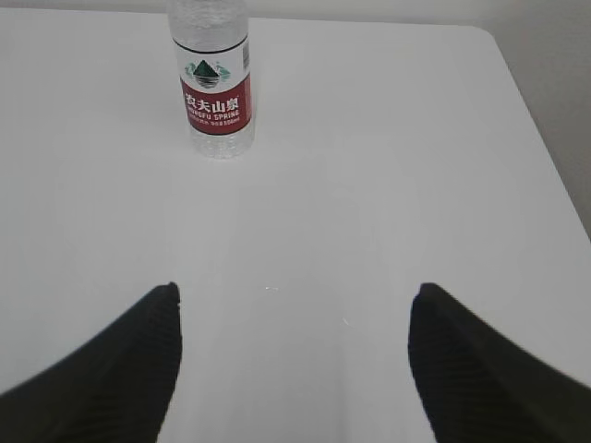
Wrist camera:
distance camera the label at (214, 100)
Around 400 mm.
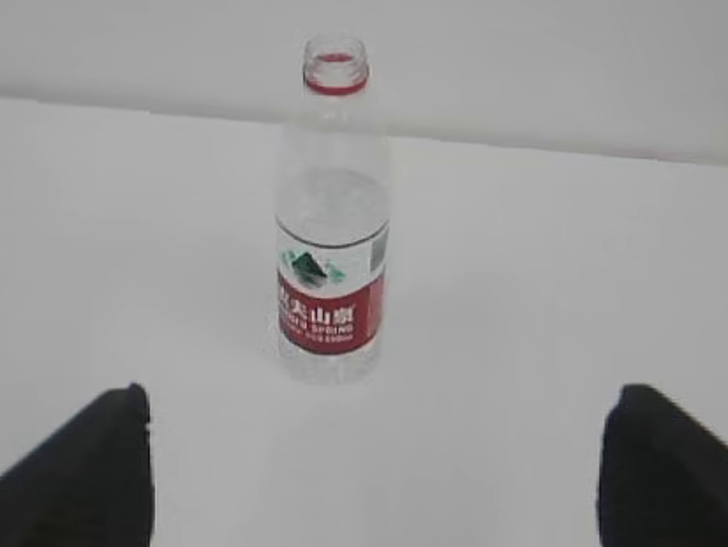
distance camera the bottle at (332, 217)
Around 437 mm.
